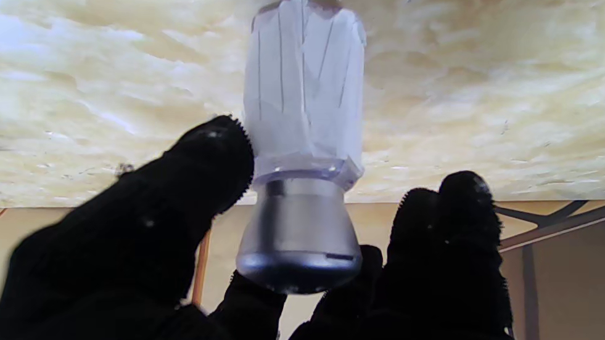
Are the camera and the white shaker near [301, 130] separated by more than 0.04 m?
yes

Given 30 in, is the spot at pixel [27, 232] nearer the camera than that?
yes

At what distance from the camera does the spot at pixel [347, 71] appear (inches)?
around 4.1 in

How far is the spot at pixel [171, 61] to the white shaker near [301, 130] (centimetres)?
around 8.4 cm

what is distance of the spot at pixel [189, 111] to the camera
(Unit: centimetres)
around 18.5 cm

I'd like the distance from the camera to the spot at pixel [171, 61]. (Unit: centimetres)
around 14.6 cm

